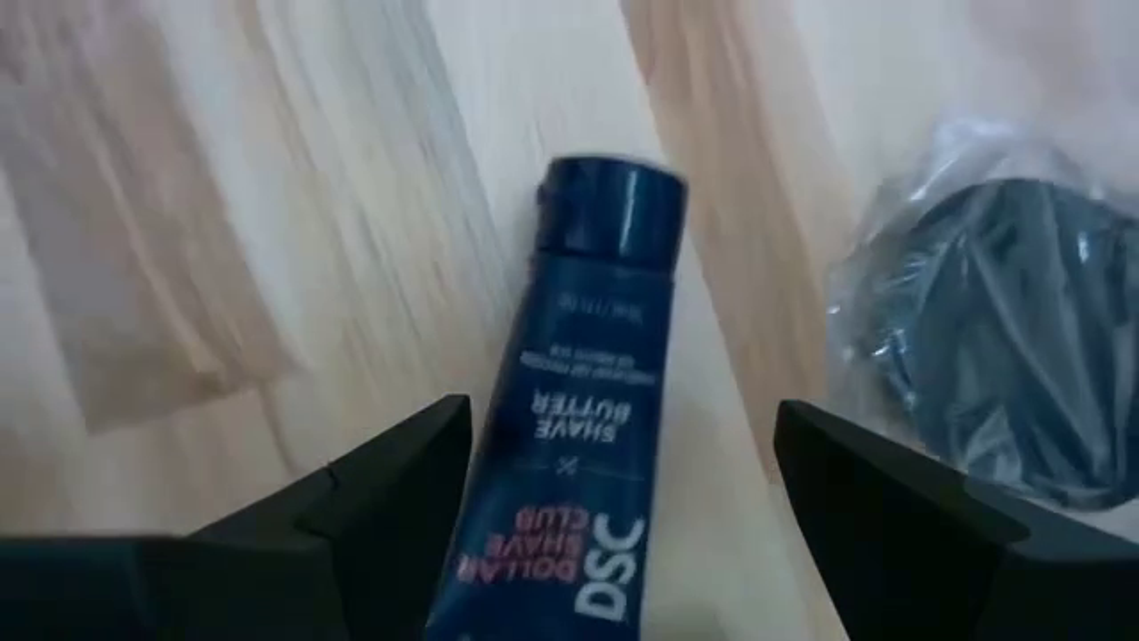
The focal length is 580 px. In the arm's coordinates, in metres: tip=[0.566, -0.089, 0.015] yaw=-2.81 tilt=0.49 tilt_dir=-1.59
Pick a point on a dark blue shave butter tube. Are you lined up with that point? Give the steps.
Dark blue shave butter tube: at (543, 570)
Going straight down, the gripper lands at: (626, 421)
Offset right in the picture: about -0.017 m
Offset up in the picture: about -0.023 m
Picture right, in the arm's axes = (cos(yaw), sin(yaw)) = (cos(-2.81), sin(-2.81)) = (-0.946, -0.326)
Picture up, in the arm's axes = (-sin(yaw), cos(yaw)) = (0.326, -0.946)
Move = offset right * picture right + offset up * picture up = -0.017 * (-0.946, -0.326) + (-0.023) * (0.326, -0.946) = (0.009, 0.027) m
Target = tip + move = (0.566, -0.089) + (0.009, 0.027) = (0.575, -0.062) m
Length of the move = sqrt(0.009^2 + 0.027^2) = 0.028 m
Lined up (within 0.02 m)? 0.028 >= 0.02, so no
